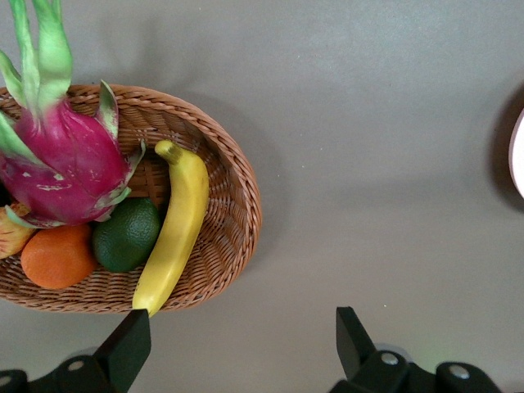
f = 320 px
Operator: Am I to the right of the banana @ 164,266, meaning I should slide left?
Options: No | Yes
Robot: Yes
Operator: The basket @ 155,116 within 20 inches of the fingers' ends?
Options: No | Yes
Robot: Yes
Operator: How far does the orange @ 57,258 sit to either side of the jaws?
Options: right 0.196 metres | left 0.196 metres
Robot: left 0.196 metres
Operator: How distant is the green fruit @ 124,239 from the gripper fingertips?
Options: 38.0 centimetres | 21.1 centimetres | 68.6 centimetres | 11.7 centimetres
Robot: 21.1 centimetres
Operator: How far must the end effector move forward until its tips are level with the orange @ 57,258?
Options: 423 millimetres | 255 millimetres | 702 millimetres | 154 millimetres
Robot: 154 millimetres
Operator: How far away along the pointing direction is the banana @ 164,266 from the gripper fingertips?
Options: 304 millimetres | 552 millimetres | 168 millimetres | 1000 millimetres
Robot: 168 millimetres
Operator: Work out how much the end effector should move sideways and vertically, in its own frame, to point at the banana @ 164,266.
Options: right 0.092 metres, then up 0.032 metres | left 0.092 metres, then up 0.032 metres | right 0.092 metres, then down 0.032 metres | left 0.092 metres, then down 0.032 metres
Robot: left 0.092 metres, then down 0.032 metres
